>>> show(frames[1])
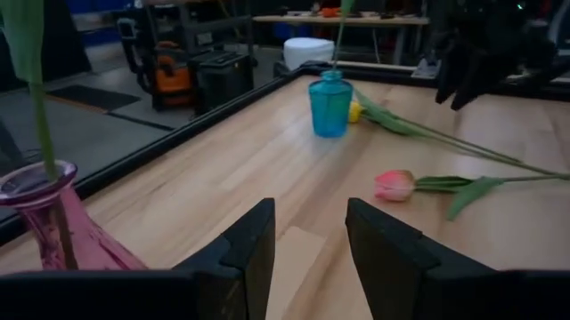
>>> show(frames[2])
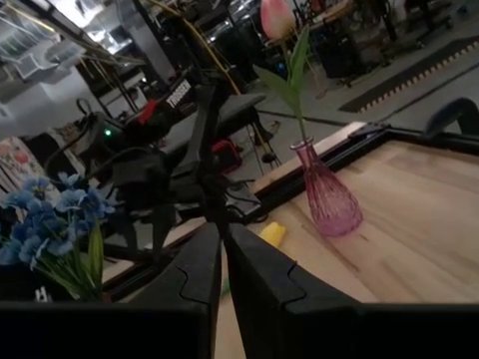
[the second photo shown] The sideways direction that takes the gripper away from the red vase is left.
